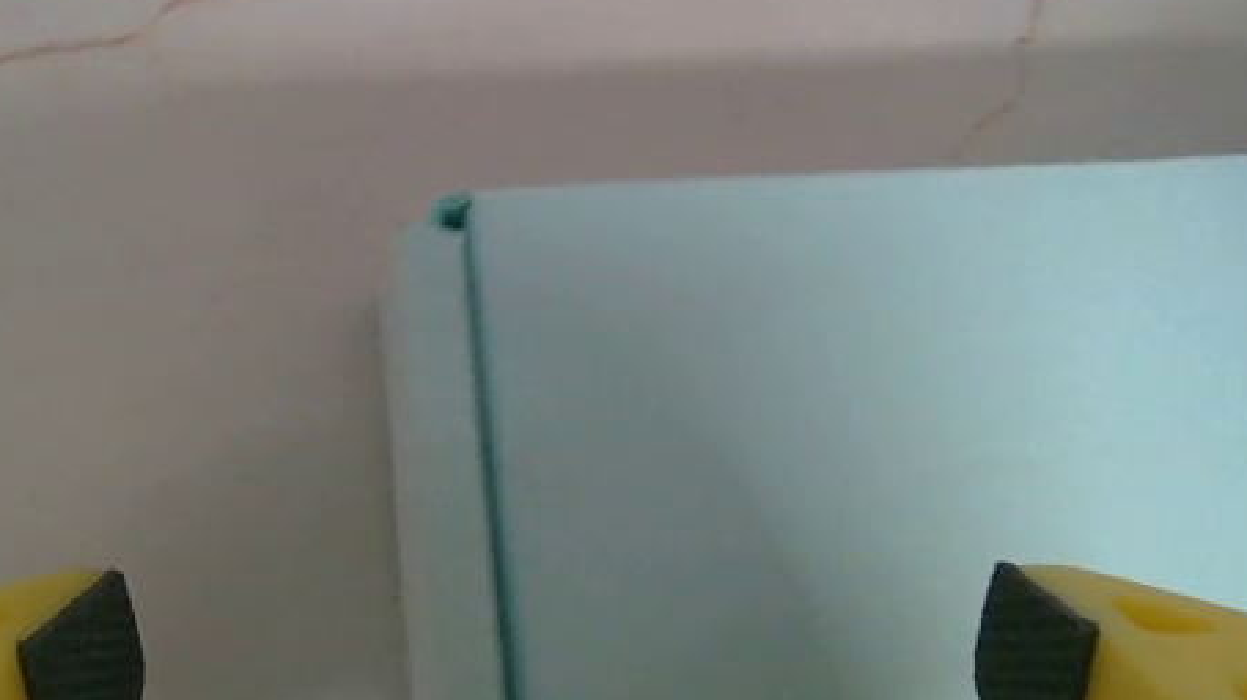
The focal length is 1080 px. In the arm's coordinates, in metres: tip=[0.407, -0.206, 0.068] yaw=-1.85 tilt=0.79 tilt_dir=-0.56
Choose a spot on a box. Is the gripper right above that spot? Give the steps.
Box: at (899, 498)
Spot straight below the gripper: (523, 614)
Error right in the image ≈ 0.042 m
Error up in the image ≈ 0.011 m
Image right, in the arm's axes = (cos(yaw), sin(yaw)) = (cos(-1.85), sin(-1.85)) = (-0.276, -0.961)
Image up, in the arm's axes = (-sin(yaw), cos(yaw)) = (0.961, -0.276)
Move = error right × image right + error up × image up = 0.042 × (-0.276, -0.961) + 0.011 × (0.961, -0.276) = (-0.001, -0.043) m
Goal = tip + move = (0.407, -0.206) + (-0.001, -0.043) = (0.406, -0.249) m
Distance to move = √((-0.001)² + (-0.043)²) = 0.043 m
Lined up (within 0.02 m)? 0.043 ≥ 0.02, so no
